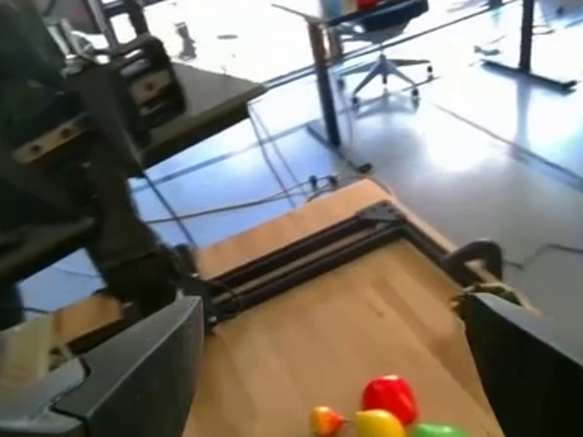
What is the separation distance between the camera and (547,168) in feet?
7.456

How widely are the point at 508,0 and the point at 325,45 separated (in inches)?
89.98

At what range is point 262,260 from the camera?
750 mm

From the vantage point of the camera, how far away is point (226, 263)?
30.58 inches

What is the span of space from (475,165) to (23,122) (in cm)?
242.2

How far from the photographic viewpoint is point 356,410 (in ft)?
1.710

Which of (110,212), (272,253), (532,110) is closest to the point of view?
(110,212)

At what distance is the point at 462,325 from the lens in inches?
22.66

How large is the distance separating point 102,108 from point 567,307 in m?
1.734

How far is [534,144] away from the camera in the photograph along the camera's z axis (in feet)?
8.089

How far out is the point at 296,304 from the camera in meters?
0.675

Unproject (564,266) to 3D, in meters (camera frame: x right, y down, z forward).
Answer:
(1.002, 0.177, 1.762)

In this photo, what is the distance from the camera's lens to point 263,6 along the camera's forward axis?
358.2 centimetres

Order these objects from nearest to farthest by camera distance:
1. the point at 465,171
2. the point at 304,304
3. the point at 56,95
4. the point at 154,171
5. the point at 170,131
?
the point at 56,95, the point at 304,304, the point at 170,131, the point at 465,171, the point at 154,171

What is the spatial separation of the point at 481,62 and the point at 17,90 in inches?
145.30

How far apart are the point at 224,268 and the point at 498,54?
3.330m

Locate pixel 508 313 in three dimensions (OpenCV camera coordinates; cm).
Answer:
(4.1, 1.8, 9.2)

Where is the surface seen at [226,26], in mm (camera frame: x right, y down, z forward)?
(-471, -1388, 3543)

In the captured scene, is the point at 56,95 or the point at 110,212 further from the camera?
the point at 110,212

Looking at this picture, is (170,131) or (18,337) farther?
(170,131)

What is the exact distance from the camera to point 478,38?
370.6 centimetres

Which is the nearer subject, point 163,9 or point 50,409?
point 50,409

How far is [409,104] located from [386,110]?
0.150m
